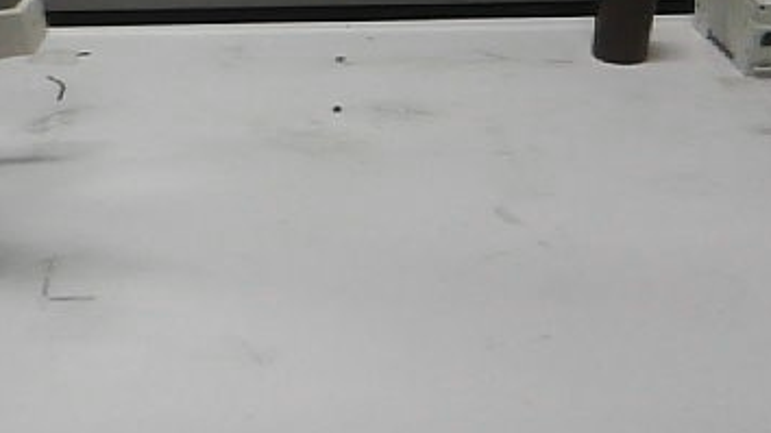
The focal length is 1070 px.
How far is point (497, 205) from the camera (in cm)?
46.0
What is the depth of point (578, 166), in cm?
49.1
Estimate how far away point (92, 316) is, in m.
0.394
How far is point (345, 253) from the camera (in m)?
0.430
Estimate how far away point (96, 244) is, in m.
0.436
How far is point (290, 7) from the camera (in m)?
0.671
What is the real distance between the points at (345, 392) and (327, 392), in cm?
0.6
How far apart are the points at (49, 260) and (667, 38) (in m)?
0.396
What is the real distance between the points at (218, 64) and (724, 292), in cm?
30.3
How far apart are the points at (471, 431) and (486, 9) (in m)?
0.372
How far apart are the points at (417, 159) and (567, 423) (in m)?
0.180
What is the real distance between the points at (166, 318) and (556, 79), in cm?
28.3
